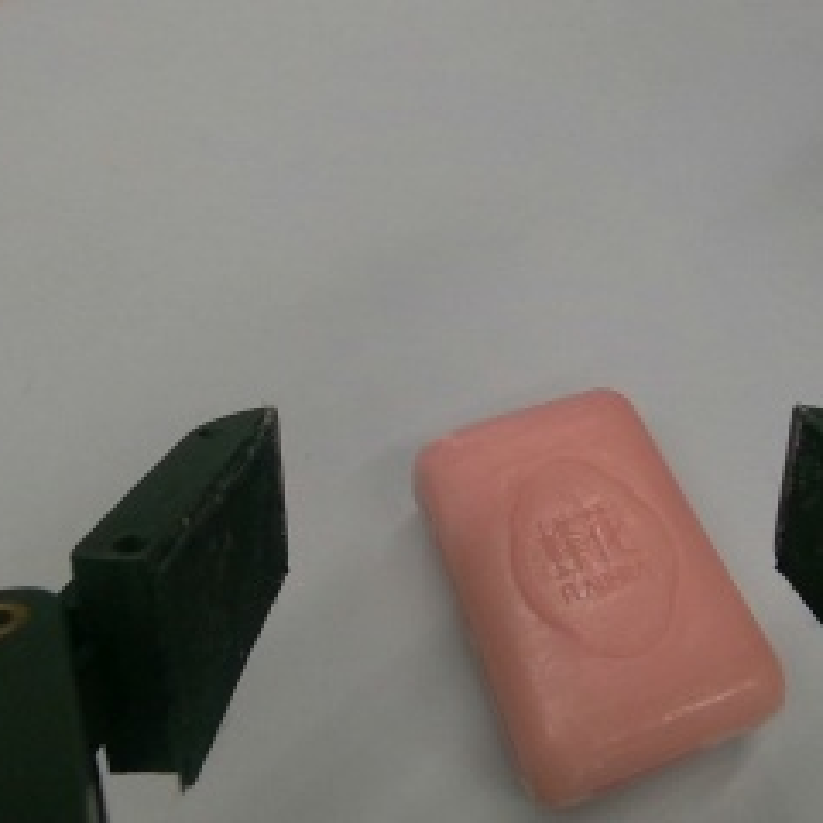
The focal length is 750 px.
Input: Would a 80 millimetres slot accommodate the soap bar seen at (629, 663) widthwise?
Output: Yes
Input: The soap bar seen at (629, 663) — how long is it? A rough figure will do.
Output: About 75 millimetres
